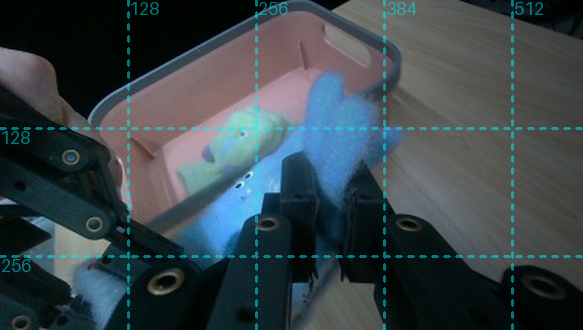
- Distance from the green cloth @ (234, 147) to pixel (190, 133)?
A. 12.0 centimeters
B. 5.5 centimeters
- A.
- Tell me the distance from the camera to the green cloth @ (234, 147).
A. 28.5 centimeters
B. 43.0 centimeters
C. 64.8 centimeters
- A.
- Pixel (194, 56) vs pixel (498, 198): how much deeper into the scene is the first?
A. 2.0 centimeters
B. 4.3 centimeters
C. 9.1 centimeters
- C.
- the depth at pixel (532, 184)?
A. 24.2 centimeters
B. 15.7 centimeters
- A.
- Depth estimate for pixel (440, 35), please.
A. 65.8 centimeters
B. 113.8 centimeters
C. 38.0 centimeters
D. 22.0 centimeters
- C.
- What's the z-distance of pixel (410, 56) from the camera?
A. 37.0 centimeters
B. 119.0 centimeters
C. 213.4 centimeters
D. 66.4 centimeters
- A.
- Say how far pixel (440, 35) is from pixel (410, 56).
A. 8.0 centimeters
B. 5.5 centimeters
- B.
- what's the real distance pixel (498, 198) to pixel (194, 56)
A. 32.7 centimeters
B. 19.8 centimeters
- A.
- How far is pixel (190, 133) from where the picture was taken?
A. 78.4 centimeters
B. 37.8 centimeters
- B.
